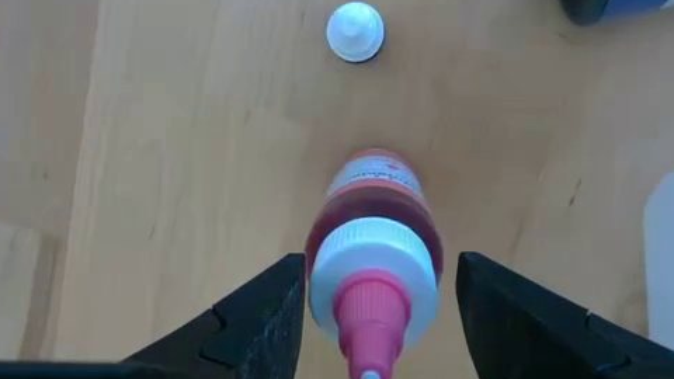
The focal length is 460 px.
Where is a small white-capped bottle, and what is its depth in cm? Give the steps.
Position in the image: (353, 32)
Opposite edges: (355, 2), (355, 62)
Apparent size = 62 - 2 = 60 px
Physical size ≈ 1.8 cm
Distance from the camera = focal length * physical size / apparent size = 460 * 1.8 / 60 = 13.8 cm
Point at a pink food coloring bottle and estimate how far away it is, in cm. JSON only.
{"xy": [368, 240], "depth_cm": 9.7}
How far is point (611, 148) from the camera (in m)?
0.174
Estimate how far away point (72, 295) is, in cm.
21.2
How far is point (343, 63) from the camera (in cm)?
17.5
